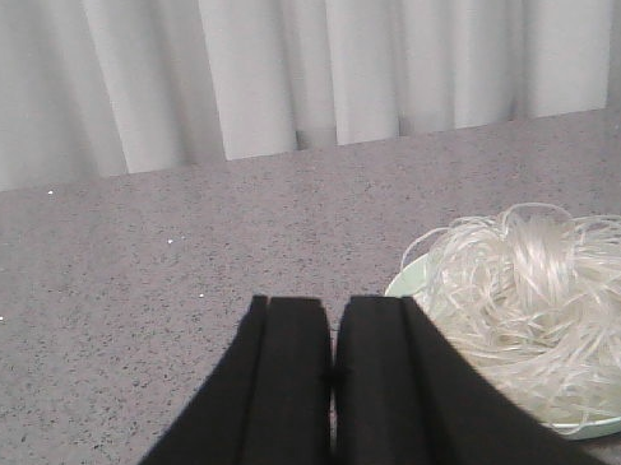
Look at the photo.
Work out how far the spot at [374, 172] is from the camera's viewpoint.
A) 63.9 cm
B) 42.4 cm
A
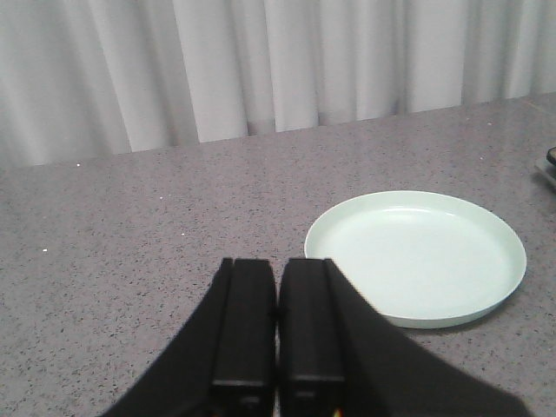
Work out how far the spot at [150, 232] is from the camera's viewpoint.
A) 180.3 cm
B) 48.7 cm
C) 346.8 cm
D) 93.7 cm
B
